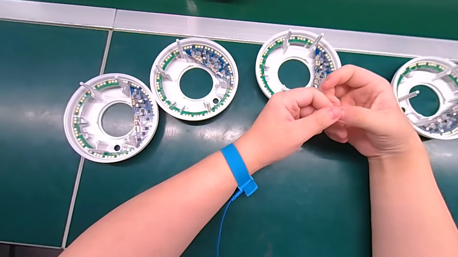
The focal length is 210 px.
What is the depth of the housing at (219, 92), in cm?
32.3
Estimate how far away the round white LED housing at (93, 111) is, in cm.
30.6
